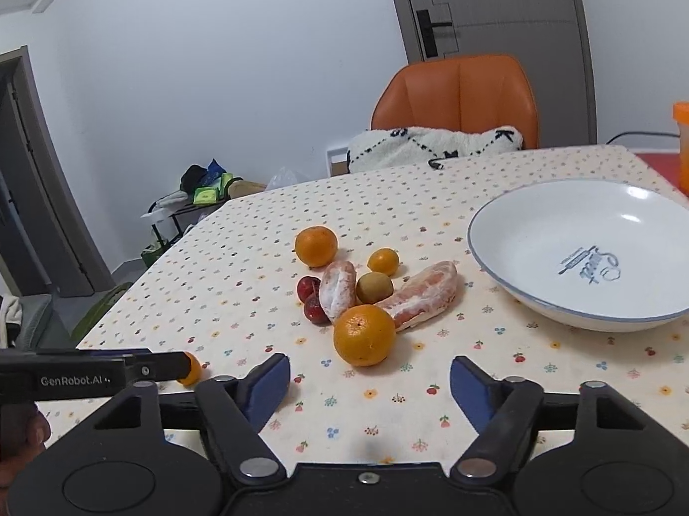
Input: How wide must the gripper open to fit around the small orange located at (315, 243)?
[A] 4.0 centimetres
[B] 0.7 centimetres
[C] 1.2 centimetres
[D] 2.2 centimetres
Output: A
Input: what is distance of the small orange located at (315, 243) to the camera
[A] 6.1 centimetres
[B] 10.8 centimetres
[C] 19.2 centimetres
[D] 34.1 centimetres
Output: D
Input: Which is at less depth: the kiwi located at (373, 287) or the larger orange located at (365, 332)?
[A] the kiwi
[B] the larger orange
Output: B
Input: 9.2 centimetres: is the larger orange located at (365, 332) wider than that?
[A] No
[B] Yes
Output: A
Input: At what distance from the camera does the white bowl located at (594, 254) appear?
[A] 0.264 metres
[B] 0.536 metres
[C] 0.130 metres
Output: A
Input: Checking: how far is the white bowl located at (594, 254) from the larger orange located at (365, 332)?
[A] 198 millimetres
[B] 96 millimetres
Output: A
